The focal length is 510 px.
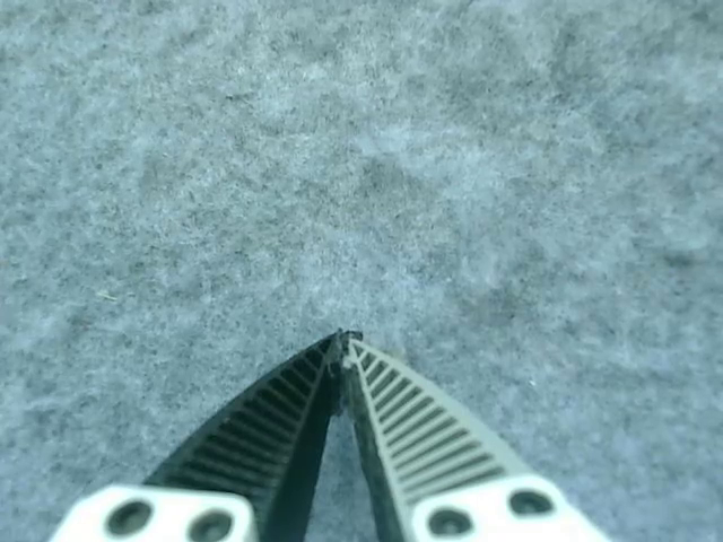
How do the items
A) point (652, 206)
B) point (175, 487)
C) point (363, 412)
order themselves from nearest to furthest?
point (175, 487)
point (363, 412)
point (652, 206)

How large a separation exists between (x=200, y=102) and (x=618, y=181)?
0.120m

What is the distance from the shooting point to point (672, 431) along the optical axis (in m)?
0.130

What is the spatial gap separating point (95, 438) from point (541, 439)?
122mm

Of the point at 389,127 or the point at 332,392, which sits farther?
the point at 389,127

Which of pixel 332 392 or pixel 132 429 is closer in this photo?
pixel 332 392

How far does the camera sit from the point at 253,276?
0.474 feet

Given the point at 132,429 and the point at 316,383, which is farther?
the point at 132,429

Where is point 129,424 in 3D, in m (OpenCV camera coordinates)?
(-0.065, 0.043, 0.144)

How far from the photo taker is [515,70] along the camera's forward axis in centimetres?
14.2

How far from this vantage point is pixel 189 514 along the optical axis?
0.069m

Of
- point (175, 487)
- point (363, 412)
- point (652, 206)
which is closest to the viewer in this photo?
point (175, 487)

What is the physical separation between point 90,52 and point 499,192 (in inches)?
5.12

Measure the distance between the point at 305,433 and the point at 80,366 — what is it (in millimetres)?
85

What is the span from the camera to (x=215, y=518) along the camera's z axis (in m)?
0.070

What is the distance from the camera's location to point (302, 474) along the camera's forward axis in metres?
0.095

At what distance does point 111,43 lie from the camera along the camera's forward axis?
0.512 ft

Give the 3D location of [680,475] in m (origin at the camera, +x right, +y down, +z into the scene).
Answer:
(0.080, 0.052, 0.129)

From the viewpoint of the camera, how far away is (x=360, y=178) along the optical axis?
144 millimetres

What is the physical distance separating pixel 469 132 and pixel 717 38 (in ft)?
0.234

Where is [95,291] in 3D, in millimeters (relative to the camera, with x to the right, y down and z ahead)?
(-78, 6, 149)

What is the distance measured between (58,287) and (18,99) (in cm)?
6.1

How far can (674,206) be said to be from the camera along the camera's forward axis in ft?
0.442
